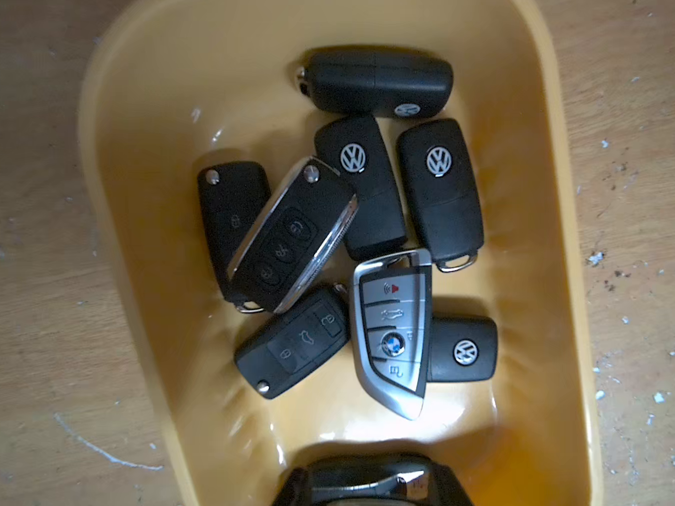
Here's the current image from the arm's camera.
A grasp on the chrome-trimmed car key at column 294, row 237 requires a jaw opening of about 1.5 inches.
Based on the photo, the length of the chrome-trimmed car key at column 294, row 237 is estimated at 2.7 inches.
